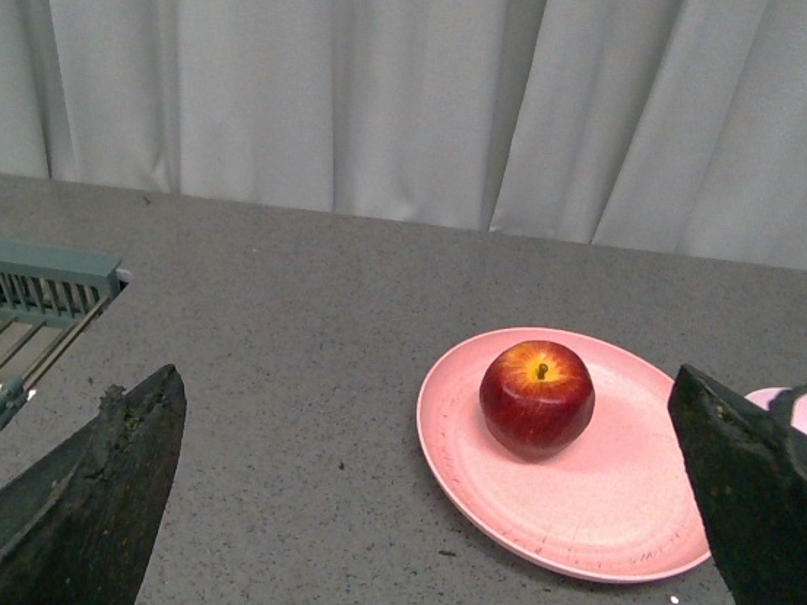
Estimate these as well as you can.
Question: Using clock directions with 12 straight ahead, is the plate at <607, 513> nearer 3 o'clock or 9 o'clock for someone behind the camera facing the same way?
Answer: 3 o'clock

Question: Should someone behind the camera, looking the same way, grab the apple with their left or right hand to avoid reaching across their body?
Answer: right

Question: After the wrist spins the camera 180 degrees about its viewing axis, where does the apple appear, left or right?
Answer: left

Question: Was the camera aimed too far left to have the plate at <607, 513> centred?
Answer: yes

